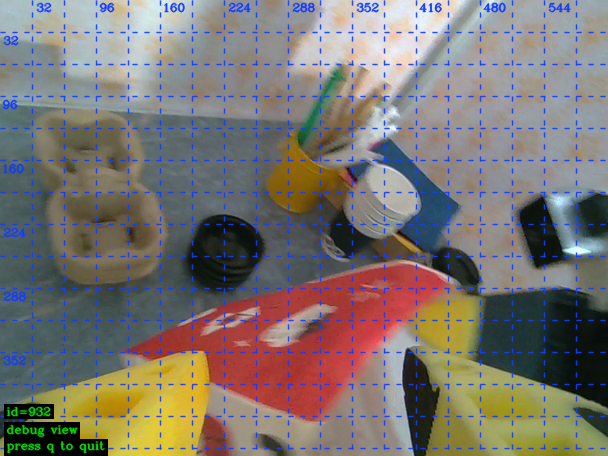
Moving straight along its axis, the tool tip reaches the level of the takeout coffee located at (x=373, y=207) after 0.405 m.
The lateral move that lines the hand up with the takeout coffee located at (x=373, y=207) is 0.094 m right.
